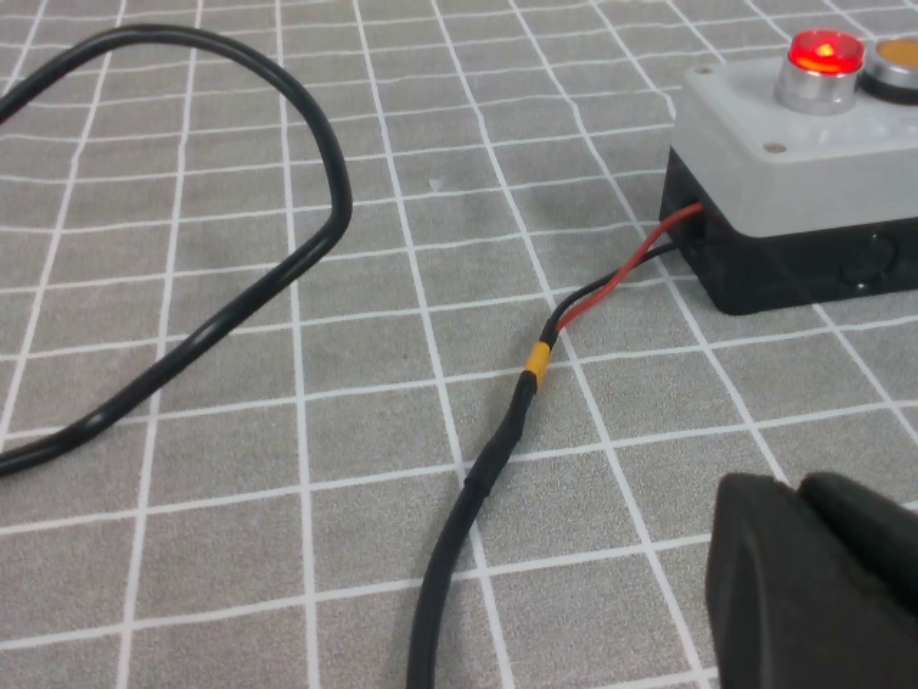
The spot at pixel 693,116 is 56 mm above the table.
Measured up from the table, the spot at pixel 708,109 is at 63 mm.
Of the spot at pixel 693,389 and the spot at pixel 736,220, the spot at pixel 693,389 is lower.
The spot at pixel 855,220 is 37 mm above the table.
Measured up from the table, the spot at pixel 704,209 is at 28 mm.
